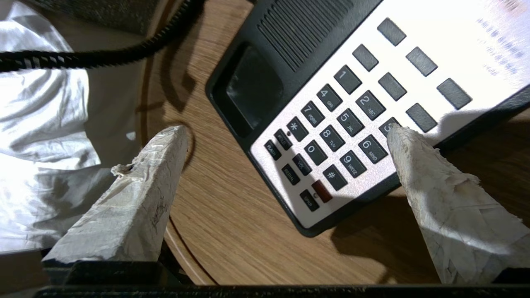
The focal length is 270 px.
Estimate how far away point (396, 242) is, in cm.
18.3
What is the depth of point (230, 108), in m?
0.21
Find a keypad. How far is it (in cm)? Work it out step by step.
Position in the image: (311, 113)
Opposite edges: (305, 105), (319, 122)
Apparent span = √((319 - 305)² + (122 - 105)²) = 22 px
Physical span ≈ 1.4 cm
Depth = focal length × physical span / apparent span = 270 × 1.4 / 22 = 17.2 cm
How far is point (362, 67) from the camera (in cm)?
14.2
